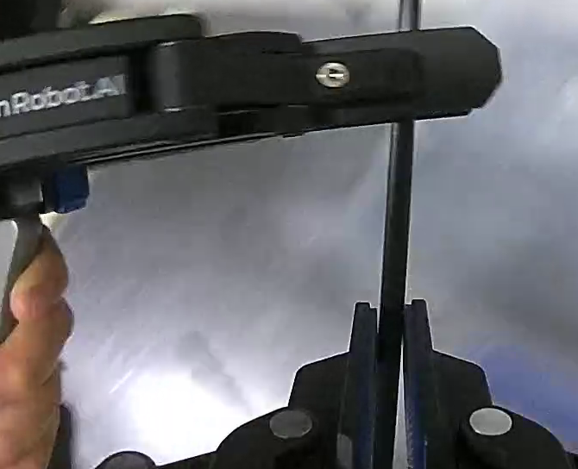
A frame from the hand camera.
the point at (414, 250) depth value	416 millimetres
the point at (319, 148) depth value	514 millimetres
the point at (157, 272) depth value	576 millimetres
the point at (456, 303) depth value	379 millimetres
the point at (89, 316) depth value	618 millimetres
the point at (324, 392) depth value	100 millimetres
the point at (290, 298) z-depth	468 millimetres
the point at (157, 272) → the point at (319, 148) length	225 millimetres
